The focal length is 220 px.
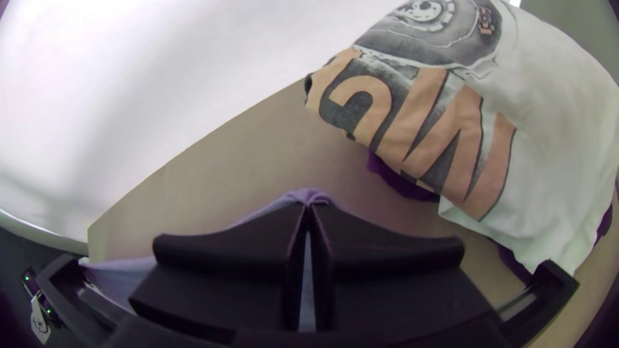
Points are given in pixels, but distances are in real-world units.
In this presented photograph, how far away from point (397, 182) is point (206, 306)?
15.6 cm

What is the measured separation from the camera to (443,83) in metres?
0.107

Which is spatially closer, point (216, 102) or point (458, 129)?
point (458, 129)

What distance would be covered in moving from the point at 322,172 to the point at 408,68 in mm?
121

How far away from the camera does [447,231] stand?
0.146 meters

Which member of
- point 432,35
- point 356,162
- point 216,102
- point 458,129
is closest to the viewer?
point 458,129

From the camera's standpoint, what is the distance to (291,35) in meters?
0.271

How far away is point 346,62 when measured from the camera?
141mm

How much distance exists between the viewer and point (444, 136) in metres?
0.101

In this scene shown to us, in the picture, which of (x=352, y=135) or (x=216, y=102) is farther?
(x=216, y=102)

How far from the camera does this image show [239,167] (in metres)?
0.242

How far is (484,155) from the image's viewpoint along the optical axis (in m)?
0.091

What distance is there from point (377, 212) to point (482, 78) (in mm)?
131

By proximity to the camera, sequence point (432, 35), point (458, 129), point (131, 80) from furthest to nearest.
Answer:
point (131, 80) → point (432, 35) → point (458, 129)

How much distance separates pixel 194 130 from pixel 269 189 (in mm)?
182

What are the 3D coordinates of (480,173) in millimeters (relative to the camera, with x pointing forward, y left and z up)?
(90, -89, -14)

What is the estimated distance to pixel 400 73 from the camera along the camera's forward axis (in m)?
0.122

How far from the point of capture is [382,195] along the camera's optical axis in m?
0.178

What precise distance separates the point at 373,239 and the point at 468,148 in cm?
8.4

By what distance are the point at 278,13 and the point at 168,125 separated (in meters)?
0.250

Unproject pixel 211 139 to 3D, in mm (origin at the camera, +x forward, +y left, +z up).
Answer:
(276, 132, 11)

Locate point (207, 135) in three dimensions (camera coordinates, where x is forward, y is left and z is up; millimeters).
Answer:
(282, 141, 18)

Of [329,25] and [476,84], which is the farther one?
[329,25]
